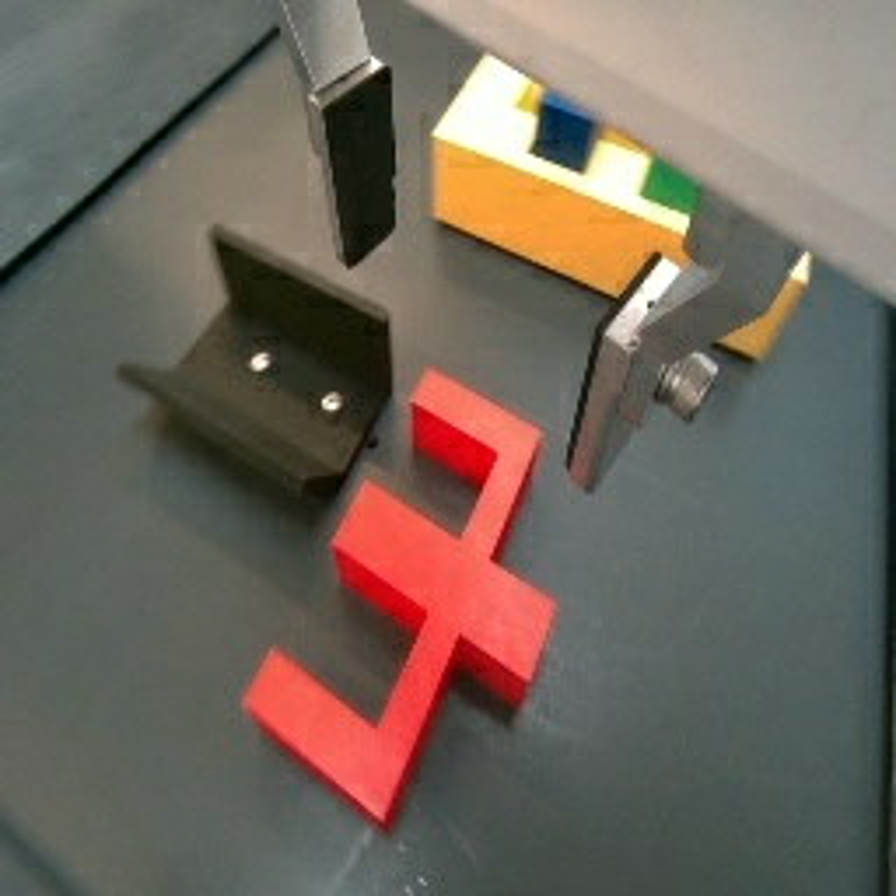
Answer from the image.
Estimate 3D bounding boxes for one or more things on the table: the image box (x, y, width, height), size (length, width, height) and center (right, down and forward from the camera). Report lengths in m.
red plastic block: [245, 371, 308, 451]; [0.153, 0.099, 0.030]; [-0.004, 0.052, 0.258] m
black angled bracket: [119, 228, 273, 266]; [0.118, 0.086, 0.047]; [-0.102, -0.030, 0.300] m

